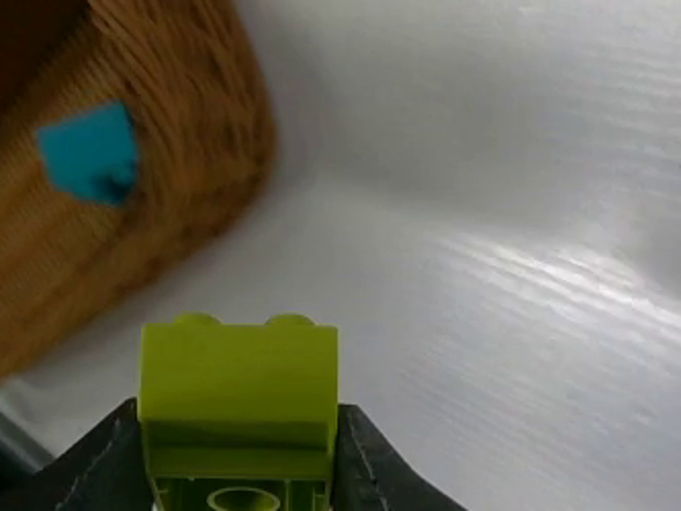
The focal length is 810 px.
Numbering the items starting from the image's right edge, which gets number 1, the lime-green lego at [240, 399] or the teal-blue lego at [88, 150]?
Answer: the lime-green lego
If a vertical line is drawn on the image halfway between the lime-green lego at [240, 399] and the teal-blue lego at [88, 150], is the teal-blue lego at [88, 150] to its right or left?
Answer: left
If the photo were read like a map with north at the top, which of the lime-green lego at [240, 399] or the teal-blue lego at [88, 150] would be further south?
Answer: the lime-green lego
